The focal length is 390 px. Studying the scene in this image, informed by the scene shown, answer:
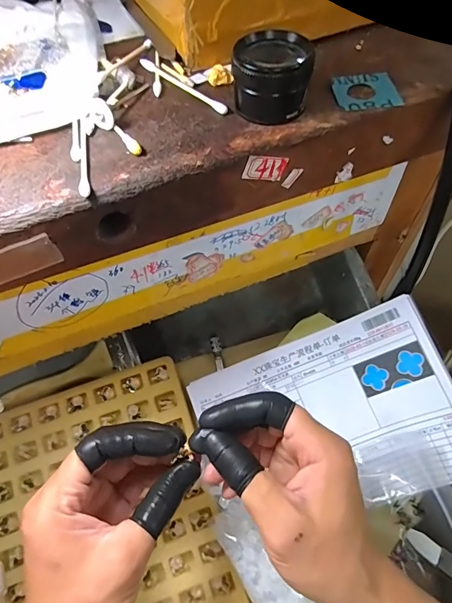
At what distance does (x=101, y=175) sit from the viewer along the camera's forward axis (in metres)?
0.193

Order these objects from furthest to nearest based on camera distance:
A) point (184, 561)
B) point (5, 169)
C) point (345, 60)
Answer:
1. point (184, 561)
2. point (345, 60)
3. point (5, 169)

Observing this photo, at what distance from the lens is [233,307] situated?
430 millimetres

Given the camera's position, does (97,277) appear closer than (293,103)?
No

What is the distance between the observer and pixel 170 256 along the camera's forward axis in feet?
0.864

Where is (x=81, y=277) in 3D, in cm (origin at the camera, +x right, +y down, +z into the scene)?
(-9.0, -1.5, 24.7)

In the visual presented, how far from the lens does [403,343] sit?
0.326 metres

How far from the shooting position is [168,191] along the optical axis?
0.200 meters

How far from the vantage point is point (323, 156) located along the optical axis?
0.222m

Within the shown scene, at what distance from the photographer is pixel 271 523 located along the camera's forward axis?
0.213 metres

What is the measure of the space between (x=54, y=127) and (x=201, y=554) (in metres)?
0.329

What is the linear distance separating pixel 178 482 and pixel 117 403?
125mm

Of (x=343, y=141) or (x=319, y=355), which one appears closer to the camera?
(x=343, y=141)

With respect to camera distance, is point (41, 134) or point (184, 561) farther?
point (184, 561)

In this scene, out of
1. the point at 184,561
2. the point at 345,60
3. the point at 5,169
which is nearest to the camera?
the point at 5,169

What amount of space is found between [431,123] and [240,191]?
127 millimetres

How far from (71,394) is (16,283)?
182 millimetres

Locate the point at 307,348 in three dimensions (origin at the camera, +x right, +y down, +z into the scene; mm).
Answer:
(73, 41, 351)

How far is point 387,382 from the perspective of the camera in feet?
1.087

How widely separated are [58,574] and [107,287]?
16.3 cm

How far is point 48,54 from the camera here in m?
0.247

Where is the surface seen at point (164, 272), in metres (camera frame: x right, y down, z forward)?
(-0.043, -0.020, 0.273)

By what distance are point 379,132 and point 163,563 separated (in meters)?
0.350
